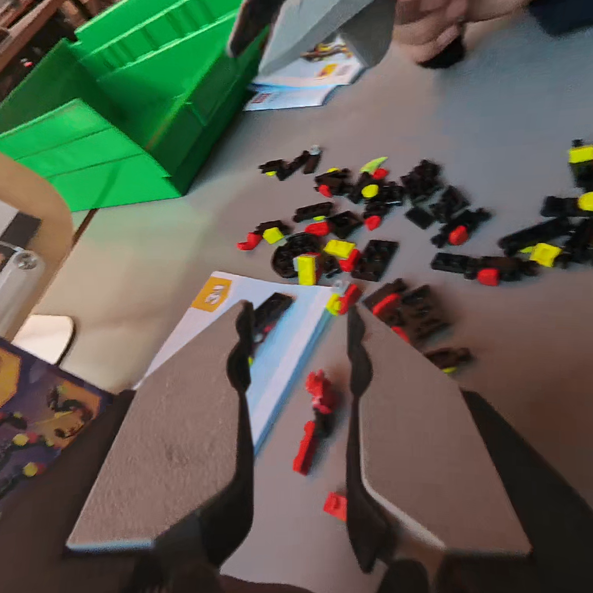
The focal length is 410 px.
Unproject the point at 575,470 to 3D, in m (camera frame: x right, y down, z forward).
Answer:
(0.090, 0.057, 0.126)

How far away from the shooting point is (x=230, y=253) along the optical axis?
0.970 feet

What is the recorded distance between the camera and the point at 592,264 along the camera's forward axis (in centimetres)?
16.4

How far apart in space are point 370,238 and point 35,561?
0.209 metres

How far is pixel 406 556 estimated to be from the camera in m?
0.062

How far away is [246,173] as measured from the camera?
1.156 feet

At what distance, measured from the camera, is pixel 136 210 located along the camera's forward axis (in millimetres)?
421

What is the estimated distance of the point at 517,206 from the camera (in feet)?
0.659

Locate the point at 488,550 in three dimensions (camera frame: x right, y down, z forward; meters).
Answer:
(0.029, 0.039, 0.058)

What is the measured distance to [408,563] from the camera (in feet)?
0.182

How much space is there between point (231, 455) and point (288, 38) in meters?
0.191

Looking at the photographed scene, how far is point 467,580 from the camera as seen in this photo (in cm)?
5.4

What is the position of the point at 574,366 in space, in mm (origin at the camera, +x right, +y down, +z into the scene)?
(100, 26, 145)

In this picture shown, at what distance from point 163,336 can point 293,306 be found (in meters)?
0.102

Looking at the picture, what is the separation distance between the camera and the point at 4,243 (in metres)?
0.265
